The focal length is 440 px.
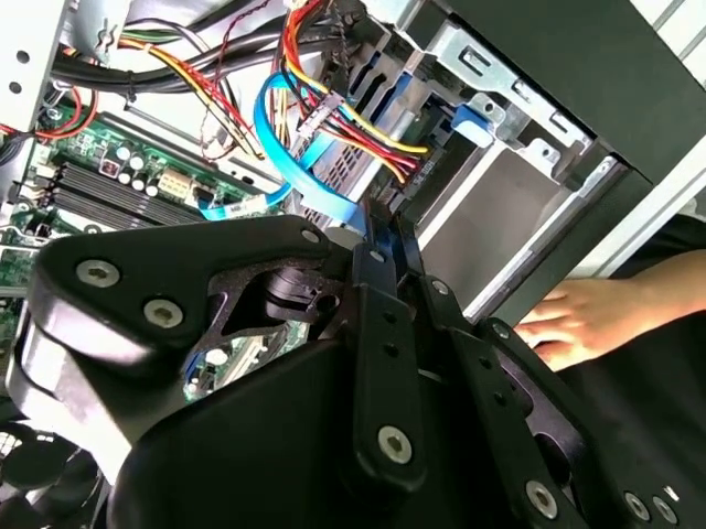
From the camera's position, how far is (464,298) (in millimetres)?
246

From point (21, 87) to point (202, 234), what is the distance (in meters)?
0.093

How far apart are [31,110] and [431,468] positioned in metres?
0.154

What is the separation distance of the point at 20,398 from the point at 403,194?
138 millimetres

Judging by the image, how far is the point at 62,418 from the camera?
76mm

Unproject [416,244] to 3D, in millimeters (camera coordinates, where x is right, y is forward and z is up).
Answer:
(22, 145, 6)

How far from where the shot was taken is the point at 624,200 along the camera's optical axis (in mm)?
187

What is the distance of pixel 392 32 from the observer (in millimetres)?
234

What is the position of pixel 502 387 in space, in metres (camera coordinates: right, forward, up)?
(0.031, 0.089, -0.026)

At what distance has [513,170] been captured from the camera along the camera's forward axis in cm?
25.2

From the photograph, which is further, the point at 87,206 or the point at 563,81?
the point at 87,206

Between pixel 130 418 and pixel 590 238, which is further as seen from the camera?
pixel 590 238

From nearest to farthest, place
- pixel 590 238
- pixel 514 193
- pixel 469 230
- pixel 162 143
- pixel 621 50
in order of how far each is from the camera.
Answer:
pixel 621 50 → pixel 590 238 → pixel 514 193 → pixel 469 230 → pixel 162 143

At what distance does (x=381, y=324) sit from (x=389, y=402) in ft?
0.069

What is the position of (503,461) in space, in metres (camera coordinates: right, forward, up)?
(0.025, 0.071, -0.033)

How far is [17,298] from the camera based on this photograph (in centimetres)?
32.8

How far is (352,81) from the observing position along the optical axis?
0.258 metres

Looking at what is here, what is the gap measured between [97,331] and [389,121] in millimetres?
150

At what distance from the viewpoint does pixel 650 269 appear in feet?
1.617

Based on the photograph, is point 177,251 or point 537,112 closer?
point 177,251

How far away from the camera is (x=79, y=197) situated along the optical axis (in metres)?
0.291

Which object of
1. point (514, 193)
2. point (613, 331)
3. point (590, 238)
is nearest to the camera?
point (590, 238)

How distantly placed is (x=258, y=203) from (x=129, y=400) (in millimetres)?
211
